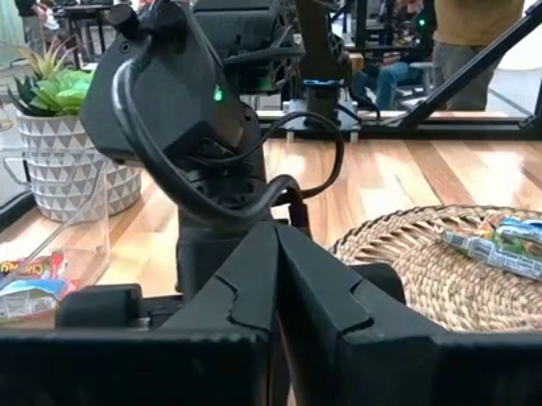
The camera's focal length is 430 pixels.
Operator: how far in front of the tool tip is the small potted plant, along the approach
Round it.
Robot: Around 36cm.
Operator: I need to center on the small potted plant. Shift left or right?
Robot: Left.
